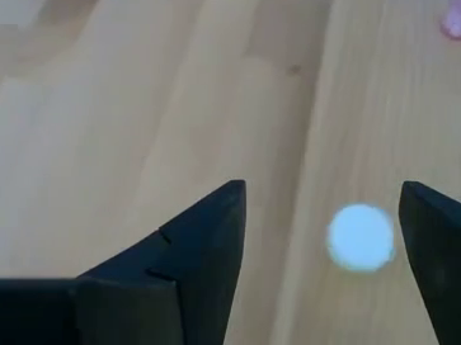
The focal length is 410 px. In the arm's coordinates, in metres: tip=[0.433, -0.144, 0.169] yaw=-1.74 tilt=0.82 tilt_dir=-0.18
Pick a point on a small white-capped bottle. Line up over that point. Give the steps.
Small white-capped bottle: pixel (360, 237)
Where the gripper would land: (303, 276)
Gap right in the picture: about 0.021 m
Gap up in the picture: about 0.006 m
Picture right, in the arm's axes = (cos(yaw), sin(yaw)) = (cos(-1.74), sin(-1.74)) = (-0.168, -0.986)
Picture up, in the arm's axes = (-sin(yaw), cos(yaw)) = (0.986, -0.168)
Move = gap right * picture right + gap up * picture up = 0.021 * (-0.168, -0.986) + 0.006 * (0.986, -0.168) = (0.002, -0.022) m
New position = tip + move = (0.433, -0.144) + (0.002, -0.022) = (0.435, -0.166) m
Length of the move = sqrt(0.002^2 + (-0.022)^2) = 0.022 m
Lined up before the move (within 0.02 m)? 0.022 >= 0.02, so no
